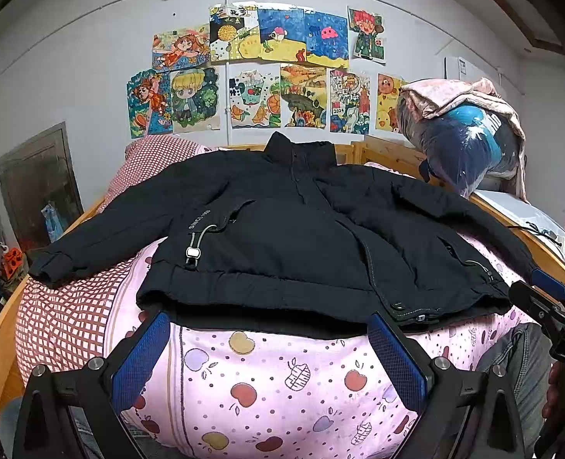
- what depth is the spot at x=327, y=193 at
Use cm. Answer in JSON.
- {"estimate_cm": 56.8}
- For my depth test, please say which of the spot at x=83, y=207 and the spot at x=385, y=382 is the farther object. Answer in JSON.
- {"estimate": "spot at x=83, y=207"}
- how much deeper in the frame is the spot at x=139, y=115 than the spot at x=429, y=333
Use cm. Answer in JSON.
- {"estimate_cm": 79.9}
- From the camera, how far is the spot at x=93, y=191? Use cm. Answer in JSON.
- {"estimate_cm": 111.4}
